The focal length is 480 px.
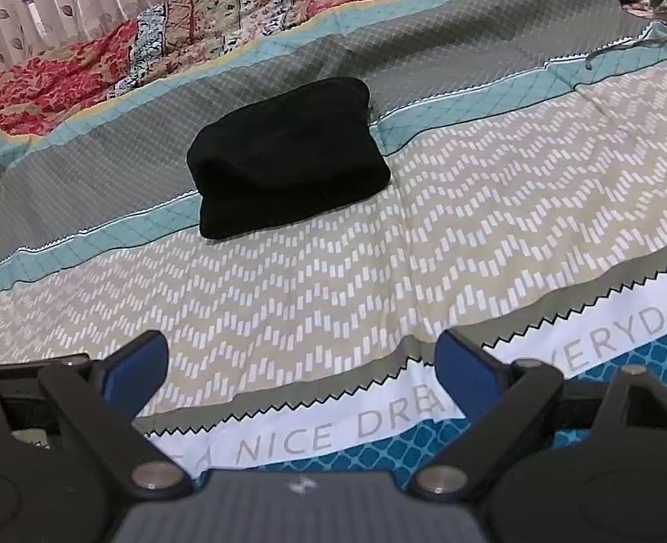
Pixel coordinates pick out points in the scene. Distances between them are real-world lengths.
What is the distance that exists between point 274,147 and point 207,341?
0.184 meters

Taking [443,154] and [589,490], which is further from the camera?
[443,154]

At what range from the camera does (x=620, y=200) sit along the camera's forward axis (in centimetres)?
26.0

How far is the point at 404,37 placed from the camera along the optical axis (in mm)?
576

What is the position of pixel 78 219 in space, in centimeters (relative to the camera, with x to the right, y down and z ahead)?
(-36.2, -6.9, 61.7)

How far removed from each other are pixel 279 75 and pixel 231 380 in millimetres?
463

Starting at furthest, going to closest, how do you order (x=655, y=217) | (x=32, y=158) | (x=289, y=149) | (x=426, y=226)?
1. (x=32, y=158)
2. (x=289, y=149)
3. (x=426, y=226)
4. (x=655, y=217)

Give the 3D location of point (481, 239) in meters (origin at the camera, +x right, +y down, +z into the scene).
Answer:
(0.092, -0.019, 0.291)

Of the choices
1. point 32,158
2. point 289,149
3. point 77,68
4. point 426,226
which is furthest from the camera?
point 77,68

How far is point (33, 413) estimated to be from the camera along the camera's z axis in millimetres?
74

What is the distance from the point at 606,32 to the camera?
0.463 metres

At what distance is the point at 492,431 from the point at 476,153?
339mm

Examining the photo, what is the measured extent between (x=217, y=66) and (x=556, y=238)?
1.883 ft

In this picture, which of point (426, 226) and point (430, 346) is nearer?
point (430, 346)

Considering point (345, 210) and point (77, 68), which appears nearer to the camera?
point (345, 210)

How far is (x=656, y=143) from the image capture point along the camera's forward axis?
0.283 metres

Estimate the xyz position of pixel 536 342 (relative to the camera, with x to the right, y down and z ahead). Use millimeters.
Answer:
(98, 36, 217)

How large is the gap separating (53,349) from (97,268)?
0.125 meters

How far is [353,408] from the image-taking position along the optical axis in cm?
24.1

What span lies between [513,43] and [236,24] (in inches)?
22.75

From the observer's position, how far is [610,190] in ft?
0.893

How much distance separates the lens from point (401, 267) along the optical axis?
30.5 cm

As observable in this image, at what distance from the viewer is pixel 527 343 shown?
21.9cm
